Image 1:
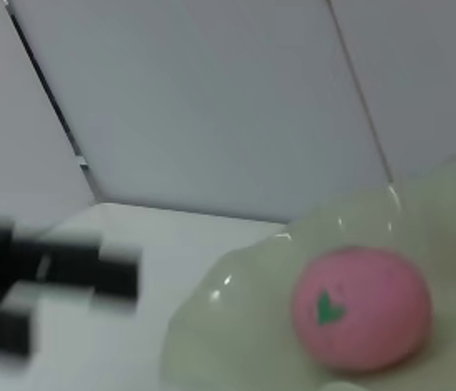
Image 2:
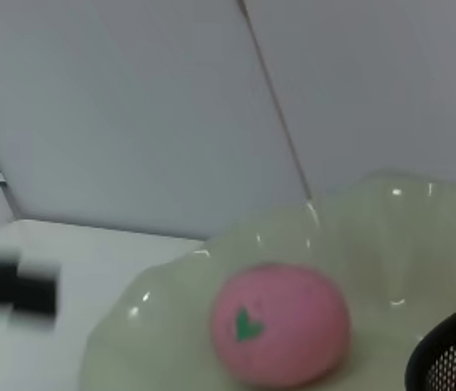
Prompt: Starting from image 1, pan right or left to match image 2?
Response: right

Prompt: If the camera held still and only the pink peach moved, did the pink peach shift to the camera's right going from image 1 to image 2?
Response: no

